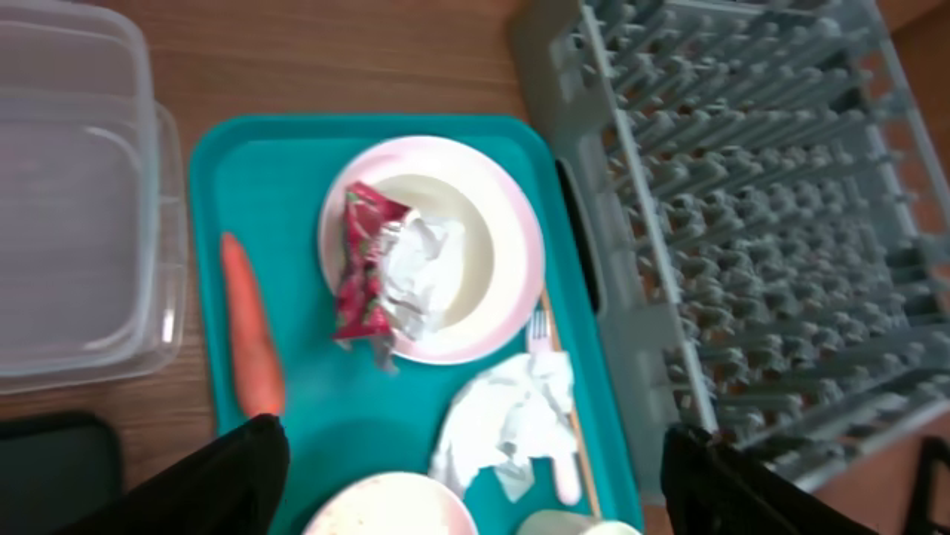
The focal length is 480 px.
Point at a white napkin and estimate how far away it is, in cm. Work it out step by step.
Pixel: (506, 428)
Edge pixels: (498, 364), (504, 492)
Apparent size = √((504 − 498)² + (492 − 364)²) = 128 px
Actual size ≈ 9.9 cm
Distance from the camera = focal length × actual size / apparent size = 480 × 9.9 / 128 = 37.1 cm
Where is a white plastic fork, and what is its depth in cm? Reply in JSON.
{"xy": [539, 329], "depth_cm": 41.8}
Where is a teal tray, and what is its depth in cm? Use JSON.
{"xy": [364, 415], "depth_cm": 35.0}
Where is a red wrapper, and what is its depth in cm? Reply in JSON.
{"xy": [371, 210], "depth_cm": 31.5}
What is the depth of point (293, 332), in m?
0.343
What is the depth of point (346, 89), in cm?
40.5
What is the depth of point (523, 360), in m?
0.392
